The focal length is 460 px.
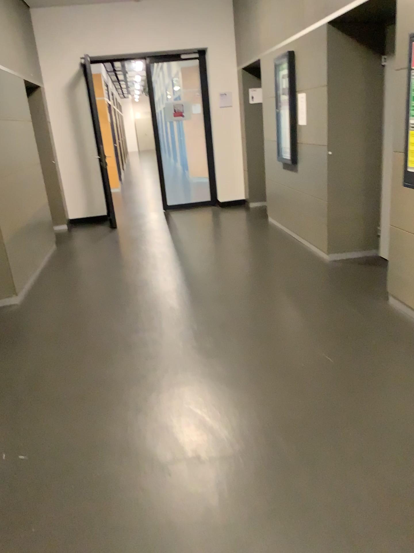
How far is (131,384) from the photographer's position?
2.69 metres

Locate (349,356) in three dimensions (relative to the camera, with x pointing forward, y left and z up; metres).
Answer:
(2.77, -0.87, -0.52)

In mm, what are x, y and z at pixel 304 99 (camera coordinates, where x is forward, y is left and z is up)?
(4551, -975, 1699)

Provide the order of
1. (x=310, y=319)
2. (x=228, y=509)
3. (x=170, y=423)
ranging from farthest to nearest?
(x=310, y=319), (x=170, y=423), (x=228, y=509)

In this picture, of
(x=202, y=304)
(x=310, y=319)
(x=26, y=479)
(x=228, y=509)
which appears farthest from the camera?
(x=202, y=304)

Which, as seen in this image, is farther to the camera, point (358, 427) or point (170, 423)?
point (170, 423)

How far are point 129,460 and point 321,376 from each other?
115 centimetres

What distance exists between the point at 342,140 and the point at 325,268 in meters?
1.18

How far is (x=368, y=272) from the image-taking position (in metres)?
4.21

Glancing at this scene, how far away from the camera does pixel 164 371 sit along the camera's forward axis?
2.80m

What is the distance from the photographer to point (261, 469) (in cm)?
194

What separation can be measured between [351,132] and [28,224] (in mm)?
3236

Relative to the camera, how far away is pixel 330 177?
13.9 ft

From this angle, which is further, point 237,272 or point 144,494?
point 237,272

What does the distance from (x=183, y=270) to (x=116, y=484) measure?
2849 mm

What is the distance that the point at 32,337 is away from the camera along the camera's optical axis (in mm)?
3480

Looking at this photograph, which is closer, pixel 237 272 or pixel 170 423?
pixel 170 423

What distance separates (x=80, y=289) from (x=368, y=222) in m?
2.86

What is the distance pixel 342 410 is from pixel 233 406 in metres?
0.55

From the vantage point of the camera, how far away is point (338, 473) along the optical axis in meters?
1.88

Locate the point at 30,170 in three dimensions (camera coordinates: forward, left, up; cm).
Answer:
(484, 186, 105)

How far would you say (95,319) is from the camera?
369 centimetres

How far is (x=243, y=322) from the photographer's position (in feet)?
11.1
